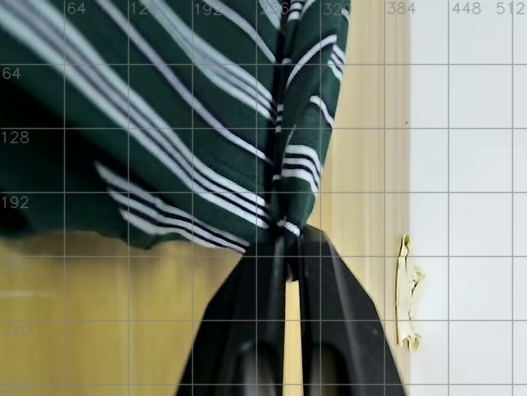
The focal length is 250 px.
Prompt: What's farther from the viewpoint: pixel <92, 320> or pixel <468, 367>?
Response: Pixel <468, 367>.

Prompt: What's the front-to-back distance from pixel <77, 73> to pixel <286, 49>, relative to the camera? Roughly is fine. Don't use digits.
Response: Five centimetres.

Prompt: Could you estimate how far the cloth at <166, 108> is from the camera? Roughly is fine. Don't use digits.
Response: Ten centimetres.

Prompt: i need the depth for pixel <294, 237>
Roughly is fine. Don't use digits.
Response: Nine centimetres.

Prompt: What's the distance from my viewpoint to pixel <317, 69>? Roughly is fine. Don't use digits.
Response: Twelve centimetres.

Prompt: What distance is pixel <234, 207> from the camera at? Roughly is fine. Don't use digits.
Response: Ten centimetres.

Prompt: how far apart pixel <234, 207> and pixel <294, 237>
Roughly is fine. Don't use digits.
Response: Three centimetres.

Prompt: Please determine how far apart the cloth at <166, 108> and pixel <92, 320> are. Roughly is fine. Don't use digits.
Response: Eight centimetres.

